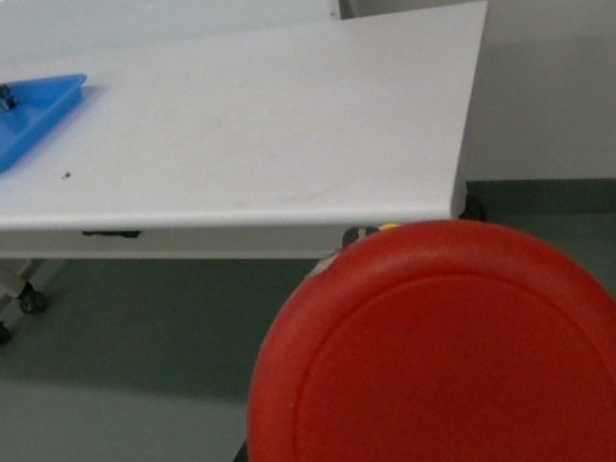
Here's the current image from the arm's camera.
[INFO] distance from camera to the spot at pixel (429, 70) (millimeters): 815
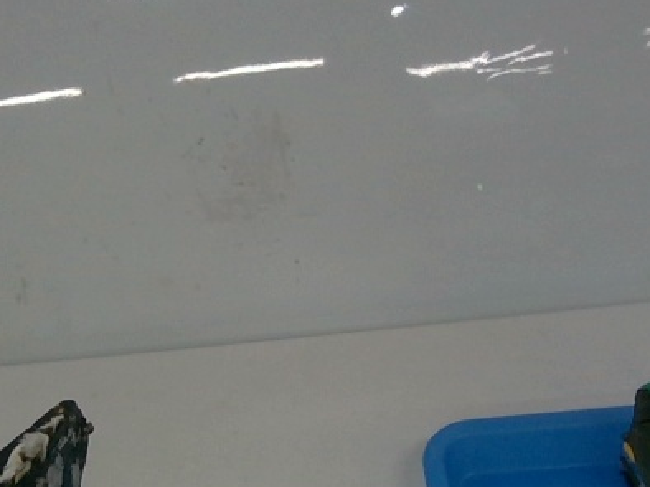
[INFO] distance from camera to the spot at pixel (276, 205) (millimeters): 605
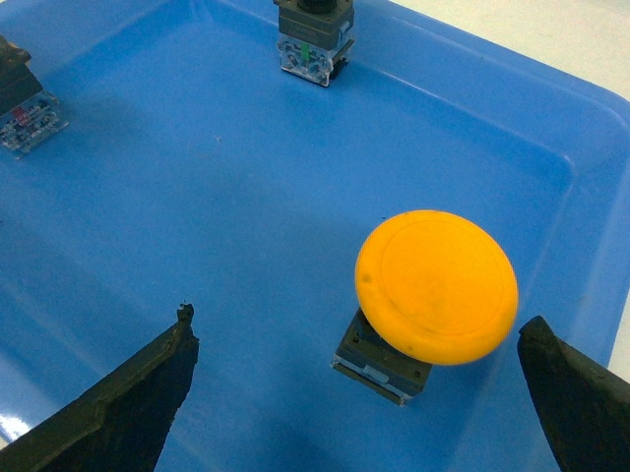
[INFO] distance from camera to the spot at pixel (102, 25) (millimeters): 241
